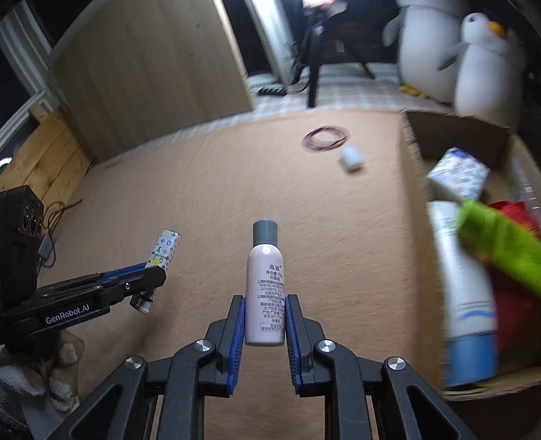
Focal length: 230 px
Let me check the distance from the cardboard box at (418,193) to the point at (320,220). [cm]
About 9.9 cm, straight-line.
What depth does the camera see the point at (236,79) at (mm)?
369 mm or so.
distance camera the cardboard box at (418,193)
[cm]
Around 15.7 cm.
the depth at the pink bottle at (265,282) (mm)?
It's roughly 112 mm from the lens.
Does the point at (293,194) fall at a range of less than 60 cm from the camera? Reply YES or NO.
YES
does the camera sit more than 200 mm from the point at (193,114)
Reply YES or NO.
YES
